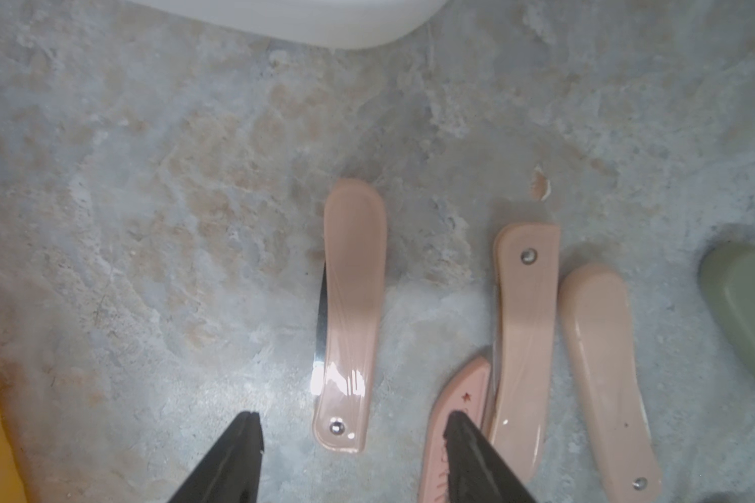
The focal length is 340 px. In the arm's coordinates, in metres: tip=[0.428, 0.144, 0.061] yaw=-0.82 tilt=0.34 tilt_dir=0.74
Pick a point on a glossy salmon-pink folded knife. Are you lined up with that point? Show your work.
Glossy salmon-pink folded knife: at (351, 310)
Going straight down, the gripper lands at: (353, 357)
Error right in the image: about -0.001 m
Error up in the image: about 0.017 m
Image right, in the arm's axes = (cos(yaw), sin(yaw)) = (cos(-0.82), sin(-0.82)) = (0.682, -0.731)
Image up, in the arm's axes = (-sin(yaw), cos(yaw)) = (0.731, 0.682)
Move = error right * image right + error up * image up = -0.001 * (0.682, -0.731) + 0.017 * (0.731, 0.682) = (0.012, 0.012) m
New position = tip + move = (0.428, 0.144) + (0.012, 0.012) = (0.440, 0.156) m
Length of the move = sqrt(0.012^2 + 0.012^2) = 0.017 m
Lined up (within 0.02 m)? 0.017 < 0.02, so yes
